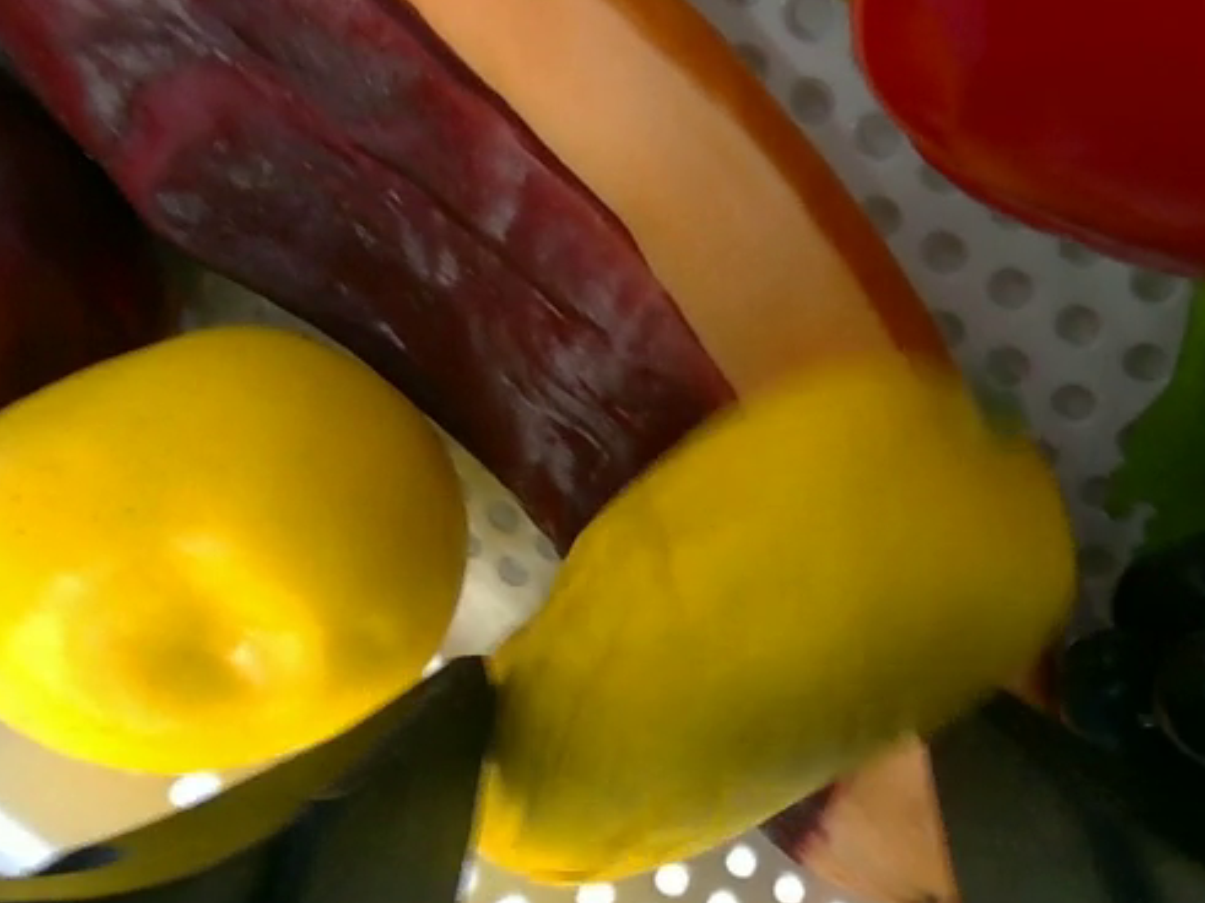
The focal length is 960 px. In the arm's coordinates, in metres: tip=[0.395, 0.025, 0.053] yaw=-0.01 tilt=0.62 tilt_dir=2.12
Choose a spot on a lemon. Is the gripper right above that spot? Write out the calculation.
Lemon: at (192, 548)
Spot straight below the gripper: (705, 682)
Offset right in the picture ~ -0.061 m
Offset up in the picture ~ 0.026 m
Picture right, in the arm's axes = (cos(yaw), sin(yaw)) = (cos(-0.01), sin(-0.01)) = (1.000, -0.010)
Picture up, in the arm's axes = (-sin(yaw), cos(yaw)) = (0.010, 1.000)
Move = offset right * picture right + offset up * picture up = -0.061 * (1.000, -0.010) + 0.026 * (0.010, 1.000) = (-0.061, 0.027) m
New position = tip + move = (0.395, 0.025) + (-0.061, 0.027) = (0.334, 0.052) m
Distance to move = sqrt((-0.061)**2 + 0.027**2) = 0.067 m
Lined up (within 0.02 m)? 0.067 >= 0.02, so no
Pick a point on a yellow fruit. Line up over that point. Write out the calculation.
Yellow fruit: at (781, 597)
Spot straight below the gripper: (705, 682)
Offset right in the picture ~ 0.019 m
Offset up in the picture ~ 0.027 m
Picture right, in the arm's axes = (cos(yaw), sin(yaw)) = (cos(-0.01), sin(-0.01)) = (1.000, -0.010)
Picture up, in the arm's axes = (-sin(yaw), cos(yaw)) = (0.010, 1.000)
Move = offset right * picture right + offset up * picture up = 0.019 * (1.000, -0.010) + 0.027 * (0.010, 1.000) = (0.019, 0.027) m
New position = tip + move = (0.395, 0.025) + (0.019, 0.027) = (0.414, 0.052) m
Distance to move = sqrt(0.019**2 + 0.027**2) = 0.033 m
Lined up to begin with (within 0.02 m)? 0.033 >= 0.02, so no
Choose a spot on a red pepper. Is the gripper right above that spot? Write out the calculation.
Red pepper: at (1198, 106)
Spot straight below the gripper: (705, 682)
Offset right in the picture ~ 0.054 m
Offset up in the picture ~ 0.076 m
Picture right, in the arm's axes = (cos(yaw), sin(yaw)) = (cos(-0.01), sin(-0.01)) = (1.000, -0.010)
Picture up, in the arm's axes = (-sin(yaw), cos(yaw)) = (0.010, 1.000)
Move = offset right * picture right + offset up * picture up = 0.054 * (1.000, -0.010) + 0.076 * (0.010, 1.000) = (0.055, 0.075) m
New position = tip + move = (0.395, 0.025) + (0.055, 0.075) = (0.450, 0.100) m
Distance to move = sqrt(0.055**2 + 0.075**2) = 0.093 m
Lined up (within 0.02 m)? 0.093 >= 0.02, so no
